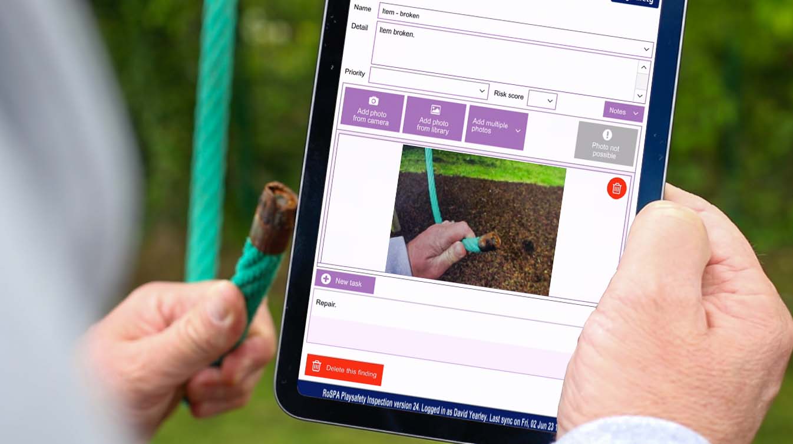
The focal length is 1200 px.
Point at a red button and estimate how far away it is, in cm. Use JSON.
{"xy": [344, 370], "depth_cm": 46.5}
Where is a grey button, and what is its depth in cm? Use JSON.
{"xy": [607, 144], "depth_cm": 46.5}
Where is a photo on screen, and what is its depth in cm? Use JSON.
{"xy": [488, 212], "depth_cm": 46.7}
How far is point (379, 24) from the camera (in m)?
0.466
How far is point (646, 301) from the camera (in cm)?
40.8
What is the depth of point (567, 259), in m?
0.466
